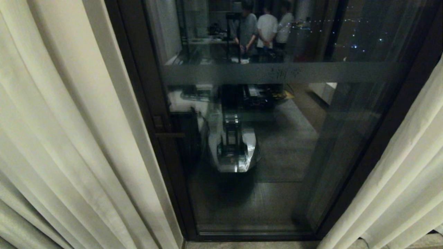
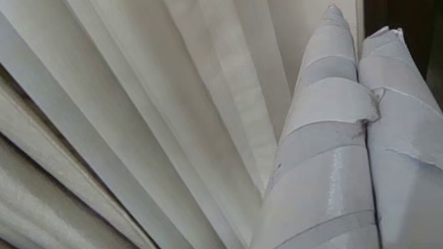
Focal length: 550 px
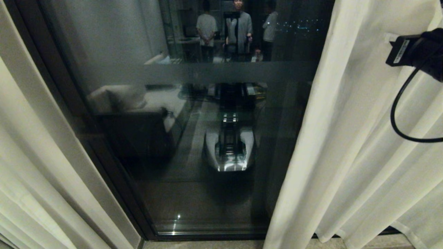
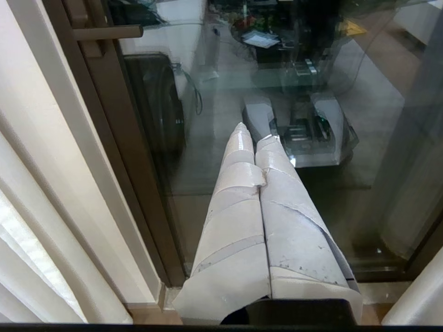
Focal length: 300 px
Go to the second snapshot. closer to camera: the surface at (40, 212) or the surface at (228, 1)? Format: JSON {"estimate": "surface at (228, 1)"}
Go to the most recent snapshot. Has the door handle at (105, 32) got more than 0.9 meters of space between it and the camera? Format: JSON {"estimate": false}
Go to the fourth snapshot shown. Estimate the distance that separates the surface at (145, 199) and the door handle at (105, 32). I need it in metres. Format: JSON {"estimate_m": 0.443}
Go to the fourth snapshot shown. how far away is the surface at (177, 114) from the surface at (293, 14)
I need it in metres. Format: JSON {"estimate_m": 0.296}
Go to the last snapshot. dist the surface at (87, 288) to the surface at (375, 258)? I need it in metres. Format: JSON {"estimate_m": 0.952}
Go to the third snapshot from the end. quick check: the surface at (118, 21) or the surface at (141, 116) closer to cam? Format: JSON {"estimate": "surface at (118, 21)"}
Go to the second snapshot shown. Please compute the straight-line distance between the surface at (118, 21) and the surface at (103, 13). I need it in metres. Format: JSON {"estimate_m": 0.011}
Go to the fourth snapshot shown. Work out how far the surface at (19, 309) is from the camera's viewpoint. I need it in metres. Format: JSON {"estimate_m": 0.619}
